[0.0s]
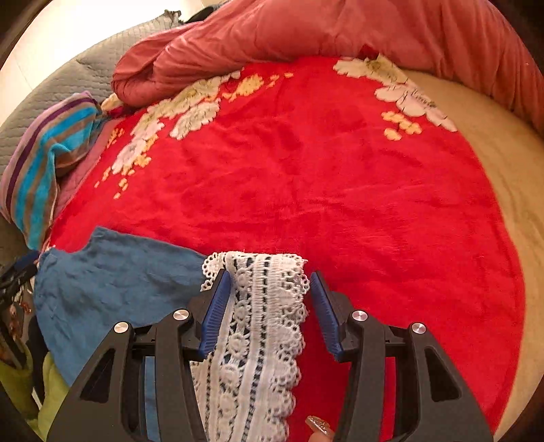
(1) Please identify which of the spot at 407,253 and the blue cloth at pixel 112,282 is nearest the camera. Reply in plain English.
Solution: The spot at 407,253 is closer.
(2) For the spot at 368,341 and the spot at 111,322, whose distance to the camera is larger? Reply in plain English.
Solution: The spot at 111,322 is the more distant one.
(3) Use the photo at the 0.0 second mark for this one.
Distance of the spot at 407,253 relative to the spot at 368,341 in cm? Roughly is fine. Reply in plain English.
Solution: About 7 centimeters apart.
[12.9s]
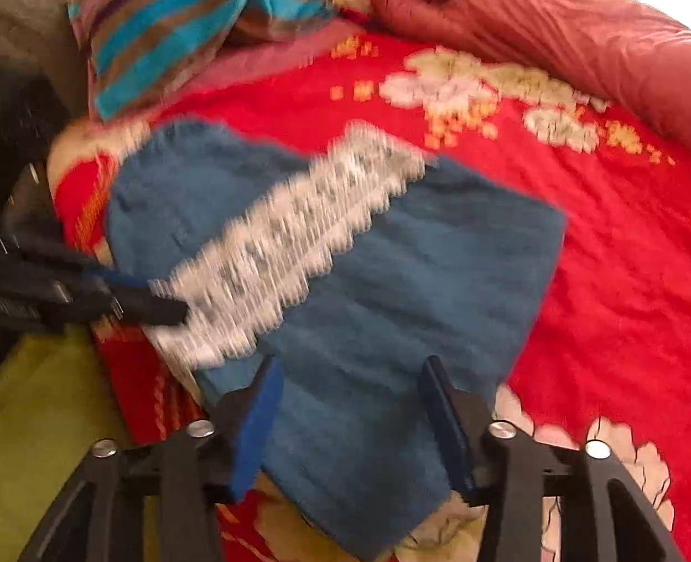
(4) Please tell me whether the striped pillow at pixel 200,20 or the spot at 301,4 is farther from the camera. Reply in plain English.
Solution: I'd go with the spot at 301,4.
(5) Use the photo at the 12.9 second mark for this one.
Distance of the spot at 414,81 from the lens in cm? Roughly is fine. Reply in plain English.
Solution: About 43 centimeters.
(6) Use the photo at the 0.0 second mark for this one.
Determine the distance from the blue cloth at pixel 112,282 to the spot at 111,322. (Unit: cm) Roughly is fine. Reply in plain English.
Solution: That's roughly 4 centimeters.
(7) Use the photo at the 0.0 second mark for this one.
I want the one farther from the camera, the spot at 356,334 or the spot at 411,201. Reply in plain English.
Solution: The spot at 411,201, it's more distant.
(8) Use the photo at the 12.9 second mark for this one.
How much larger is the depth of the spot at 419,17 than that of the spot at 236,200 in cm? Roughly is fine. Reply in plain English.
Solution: Looks like 35 centimeters.
